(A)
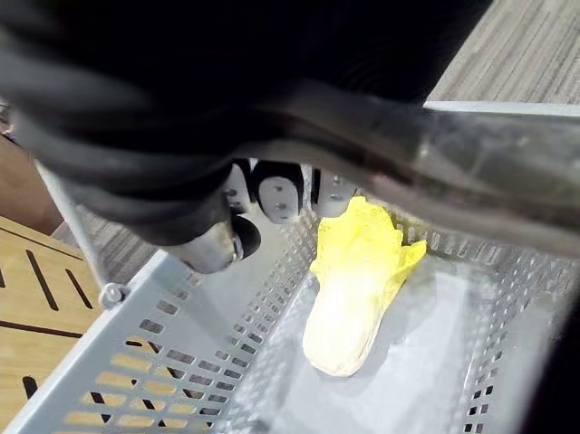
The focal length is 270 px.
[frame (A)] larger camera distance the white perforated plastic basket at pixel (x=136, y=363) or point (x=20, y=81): The white perforated plastic basket at pixel (x=136, y=363).
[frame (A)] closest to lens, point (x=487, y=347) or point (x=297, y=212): Point (x=297, y=212).
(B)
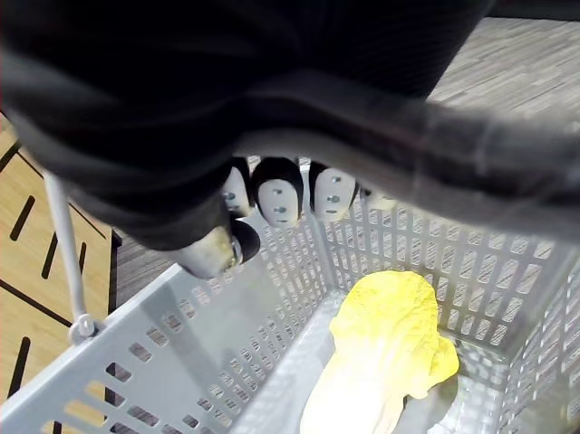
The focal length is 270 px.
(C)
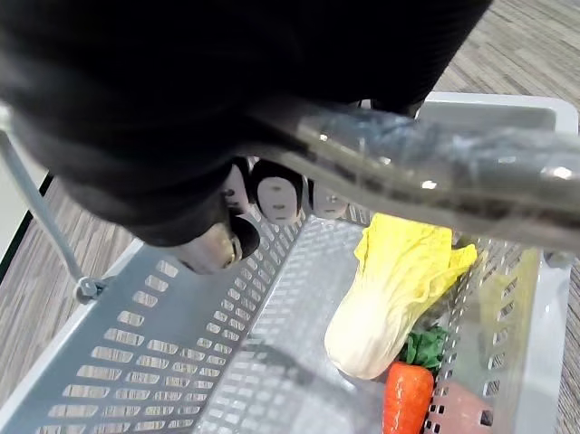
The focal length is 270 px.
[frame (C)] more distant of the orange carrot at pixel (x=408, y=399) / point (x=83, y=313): The orange carrot at pixel (x=408, y=399).
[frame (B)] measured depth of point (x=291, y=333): 324 mm.
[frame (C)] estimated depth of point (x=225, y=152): 66 mm.
